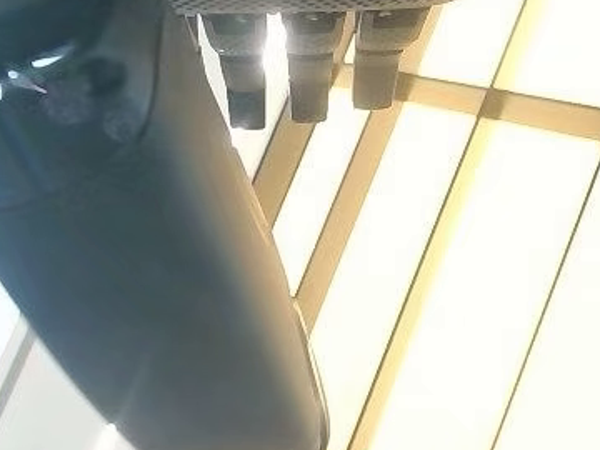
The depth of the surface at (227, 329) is 6.8 cm.
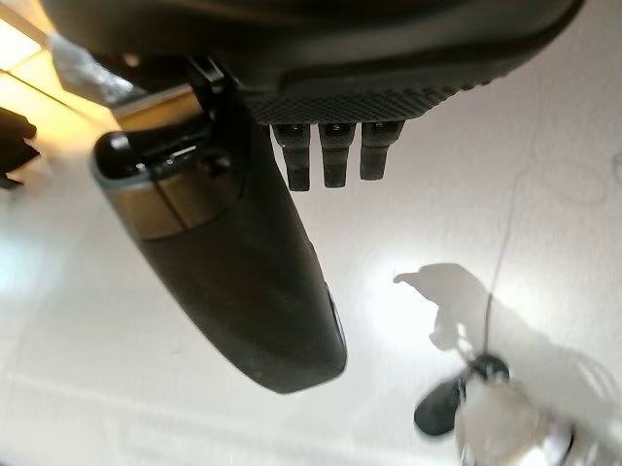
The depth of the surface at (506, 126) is 56.8 cm.
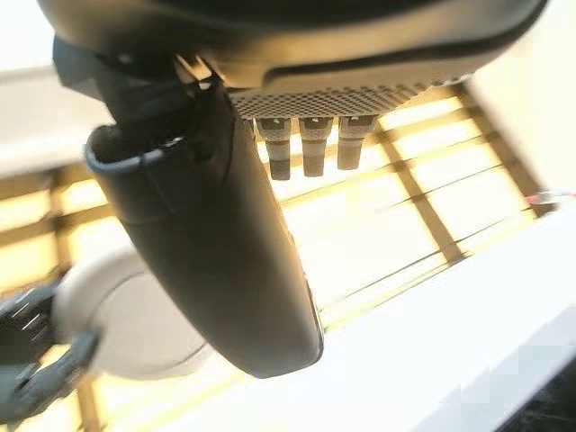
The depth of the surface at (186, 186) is 4.9 cm.
